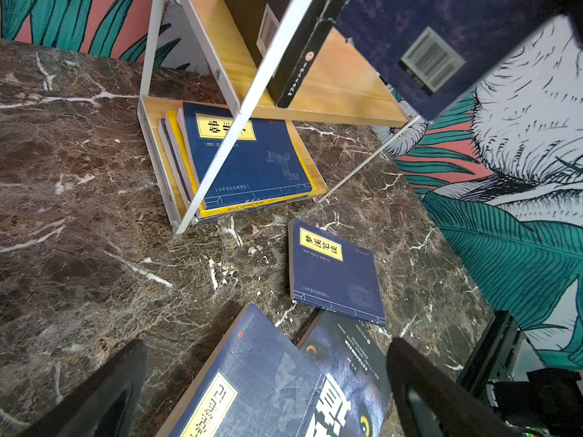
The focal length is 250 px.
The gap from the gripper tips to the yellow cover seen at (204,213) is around 218 millimetres.
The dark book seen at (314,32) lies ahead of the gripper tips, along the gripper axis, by 123 millimetres.
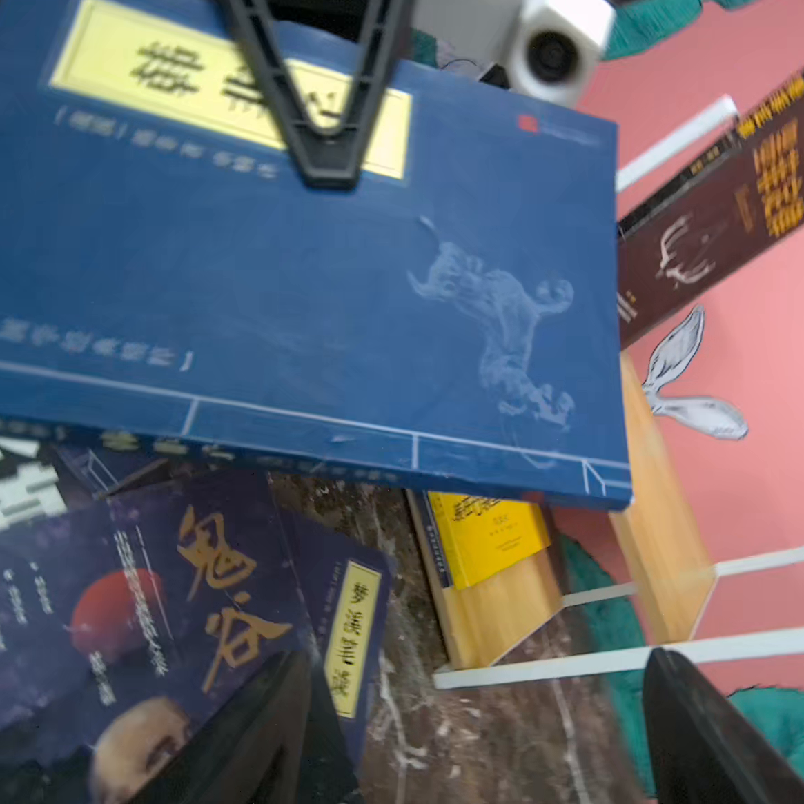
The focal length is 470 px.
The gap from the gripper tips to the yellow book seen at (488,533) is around 335 millimetres.
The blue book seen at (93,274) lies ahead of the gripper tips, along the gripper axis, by 56 millimetres.
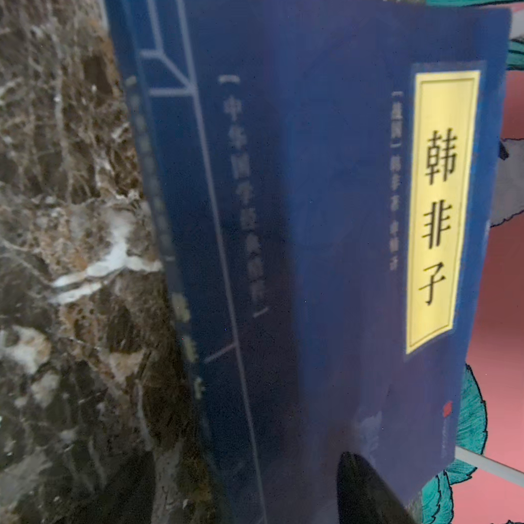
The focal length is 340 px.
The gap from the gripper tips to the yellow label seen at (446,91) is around 131 millimetres.
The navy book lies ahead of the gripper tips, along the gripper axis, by 33 millimetres.
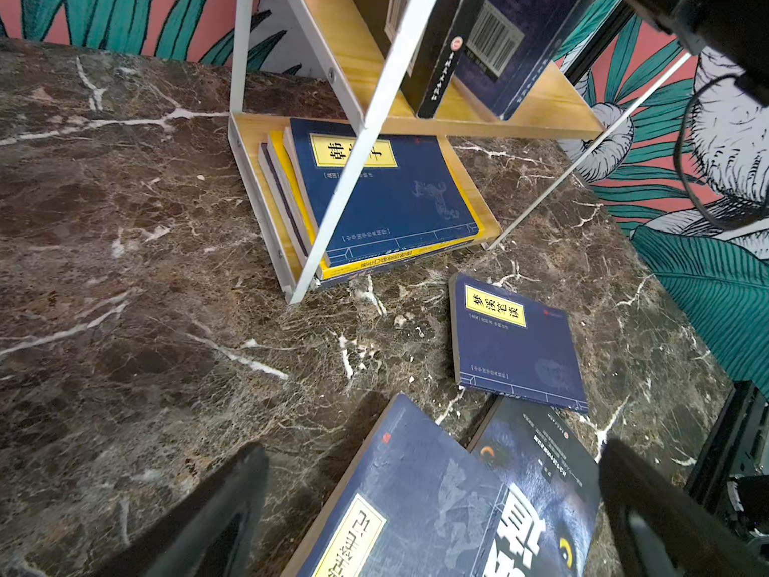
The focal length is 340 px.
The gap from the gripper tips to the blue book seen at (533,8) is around 214 millimetres.
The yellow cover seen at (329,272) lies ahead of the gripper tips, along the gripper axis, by 198 millimetres.
